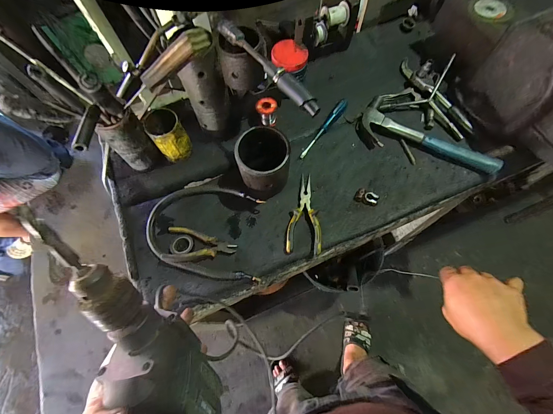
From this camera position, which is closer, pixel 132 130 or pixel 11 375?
pixel 132 130

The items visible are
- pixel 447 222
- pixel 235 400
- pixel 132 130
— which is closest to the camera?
pixel 132 130

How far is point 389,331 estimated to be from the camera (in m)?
1.16

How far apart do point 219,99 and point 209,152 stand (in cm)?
14.0

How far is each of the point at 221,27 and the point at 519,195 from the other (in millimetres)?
1362

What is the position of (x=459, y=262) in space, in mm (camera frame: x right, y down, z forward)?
(881, 267, 1247)

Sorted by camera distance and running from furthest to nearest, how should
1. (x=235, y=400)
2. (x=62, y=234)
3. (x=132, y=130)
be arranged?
(x=62, y=234), (x=235, y=400), (x=132, y=130)

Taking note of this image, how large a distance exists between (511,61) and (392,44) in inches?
11.48

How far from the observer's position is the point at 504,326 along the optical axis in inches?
12.66

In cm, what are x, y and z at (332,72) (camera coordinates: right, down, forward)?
(15.5, -37.4, 71.8)

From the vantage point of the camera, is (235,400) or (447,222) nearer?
(235,400)

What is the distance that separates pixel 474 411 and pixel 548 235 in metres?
0.92

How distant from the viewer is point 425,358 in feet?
3.68

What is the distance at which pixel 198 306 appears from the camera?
542 millimetres

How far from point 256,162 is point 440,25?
573mm

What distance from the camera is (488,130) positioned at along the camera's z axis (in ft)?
2.04

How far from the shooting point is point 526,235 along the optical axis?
4.455 feet

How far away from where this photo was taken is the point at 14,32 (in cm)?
133.5

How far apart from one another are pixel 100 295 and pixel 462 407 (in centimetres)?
142.7

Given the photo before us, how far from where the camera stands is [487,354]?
1.082 feet

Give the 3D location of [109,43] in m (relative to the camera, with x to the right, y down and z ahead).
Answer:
(-0.323, -0.317, 0.500)

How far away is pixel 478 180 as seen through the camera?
1.930ft

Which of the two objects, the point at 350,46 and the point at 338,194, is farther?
the point at 350,46
